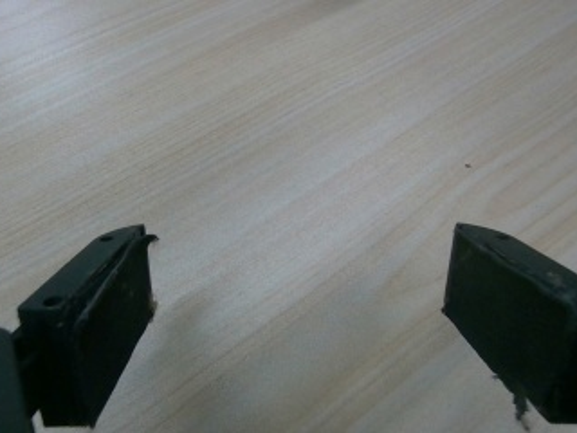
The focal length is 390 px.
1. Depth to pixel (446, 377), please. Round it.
12 centimetres
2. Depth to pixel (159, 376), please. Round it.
11 centimetres
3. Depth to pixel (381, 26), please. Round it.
18 centimetres
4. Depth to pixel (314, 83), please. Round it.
16 centimetres
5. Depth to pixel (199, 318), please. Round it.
12 centimetres
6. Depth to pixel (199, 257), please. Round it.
13 centimetres
